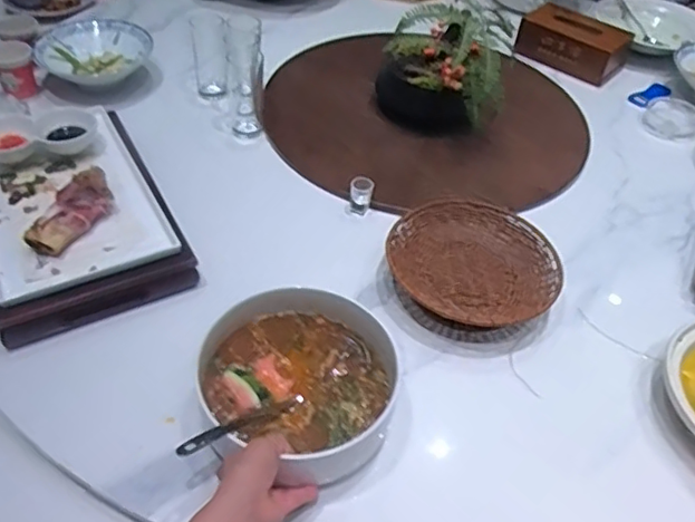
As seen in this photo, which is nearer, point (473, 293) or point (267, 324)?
point (267, 324)

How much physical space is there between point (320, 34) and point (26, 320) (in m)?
1.050

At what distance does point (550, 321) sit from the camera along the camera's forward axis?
903 mm

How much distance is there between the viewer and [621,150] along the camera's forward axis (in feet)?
3.999

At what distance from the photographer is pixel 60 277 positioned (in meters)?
0.810

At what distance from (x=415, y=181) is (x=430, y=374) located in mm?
419

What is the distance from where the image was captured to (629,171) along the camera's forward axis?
3.850 ft

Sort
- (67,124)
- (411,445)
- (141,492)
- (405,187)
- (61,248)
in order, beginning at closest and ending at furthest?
(141,492) → (411,445) → (61,248) → (67,124) → (405,187)

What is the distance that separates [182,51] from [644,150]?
93.5 centimetres

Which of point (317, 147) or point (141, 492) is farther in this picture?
point (317, 147)

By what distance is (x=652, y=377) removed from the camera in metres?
0.856

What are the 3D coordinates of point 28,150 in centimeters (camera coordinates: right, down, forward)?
(-47.7, -16.6, 94.3)

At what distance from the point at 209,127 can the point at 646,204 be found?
792mm

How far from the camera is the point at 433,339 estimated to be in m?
0.874

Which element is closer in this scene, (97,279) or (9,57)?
(97,279)

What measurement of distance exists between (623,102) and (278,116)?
2.404 feet

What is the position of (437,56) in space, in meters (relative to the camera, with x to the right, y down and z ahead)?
(0.164, -0.372, 1.155)

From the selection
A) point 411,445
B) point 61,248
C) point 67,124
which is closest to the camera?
point 411,445

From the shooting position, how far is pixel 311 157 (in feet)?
3.708

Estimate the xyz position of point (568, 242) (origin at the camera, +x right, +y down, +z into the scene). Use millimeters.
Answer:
(353, -29, 1023)

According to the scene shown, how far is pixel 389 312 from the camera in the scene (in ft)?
2.962

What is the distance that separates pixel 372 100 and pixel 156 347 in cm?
62.7

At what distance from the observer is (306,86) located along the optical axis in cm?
124.4
